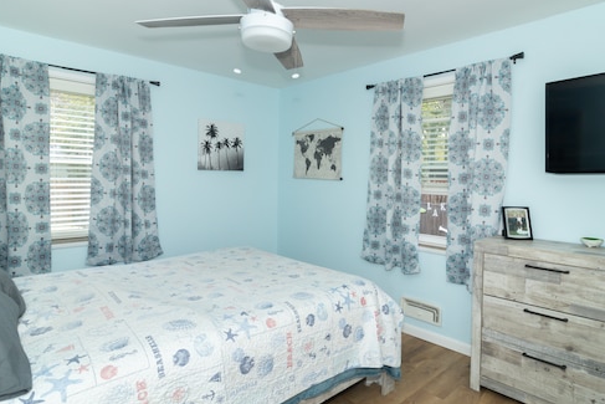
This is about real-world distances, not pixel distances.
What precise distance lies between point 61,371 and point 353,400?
1648 mm

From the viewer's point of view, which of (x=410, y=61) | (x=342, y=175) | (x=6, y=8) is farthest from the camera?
(x=342, y=175)

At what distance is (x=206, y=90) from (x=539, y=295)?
3.55 m

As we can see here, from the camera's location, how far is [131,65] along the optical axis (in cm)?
347

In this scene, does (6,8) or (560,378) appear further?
(6,8)

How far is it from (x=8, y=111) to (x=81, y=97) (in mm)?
535

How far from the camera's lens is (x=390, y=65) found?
3.32 meters

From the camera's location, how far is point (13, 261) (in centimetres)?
296

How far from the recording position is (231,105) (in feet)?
13.6

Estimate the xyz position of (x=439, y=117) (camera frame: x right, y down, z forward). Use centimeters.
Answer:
(119, -73, 302)

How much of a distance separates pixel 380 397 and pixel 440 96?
236 cm

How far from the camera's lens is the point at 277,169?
4584 millimetres

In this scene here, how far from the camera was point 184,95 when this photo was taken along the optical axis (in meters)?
3.79

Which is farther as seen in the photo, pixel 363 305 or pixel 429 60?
pixel 429 60

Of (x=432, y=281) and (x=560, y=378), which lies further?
(x=432, y=281)

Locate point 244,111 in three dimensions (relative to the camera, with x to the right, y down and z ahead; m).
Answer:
(-0.67, -1.07, 4.24)

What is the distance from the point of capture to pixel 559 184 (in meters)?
2.34

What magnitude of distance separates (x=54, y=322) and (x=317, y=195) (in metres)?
2.76

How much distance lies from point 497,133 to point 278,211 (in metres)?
2.76

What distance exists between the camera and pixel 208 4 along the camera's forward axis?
2366 mm

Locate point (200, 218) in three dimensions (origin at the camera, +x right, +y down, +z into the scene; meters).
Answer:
(-1.09, 0.17, 3.97)

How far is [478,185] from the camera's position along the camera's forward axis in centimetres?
264

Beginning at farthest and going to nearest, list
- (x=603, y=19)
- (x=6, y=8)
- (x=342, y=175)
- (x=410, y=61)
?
(x=342, y=175)
(x=410, y=61)
(x=6, y=8)
(x=603, y=19)
